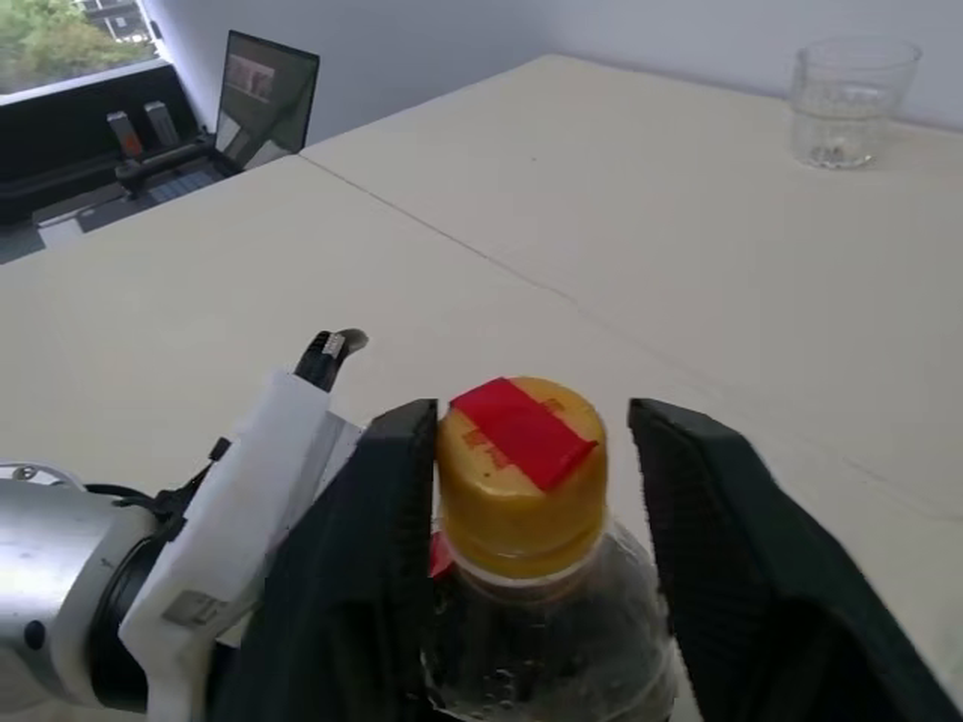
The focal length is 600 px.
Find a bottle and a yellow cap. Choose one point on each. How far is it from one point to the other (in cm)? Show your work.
Bottle: pixel (549, 630), depth ≈ 9.7 cm
Yellow cap: pixel (516, 530), depth ≈ 8.4 cm
Gap in the image plane ≈ 2.2 cm
Depth gap = 9.7 − 8.4 = 1.3 cm
Straight-line distance = √(gap in the image plane² + depth gap²) = √(2.2² + 1.3²) = 2.6 cm
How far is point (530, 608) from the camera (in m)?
0.10
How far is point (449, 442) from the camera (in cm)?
9.0
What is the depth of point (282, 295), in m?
0.45
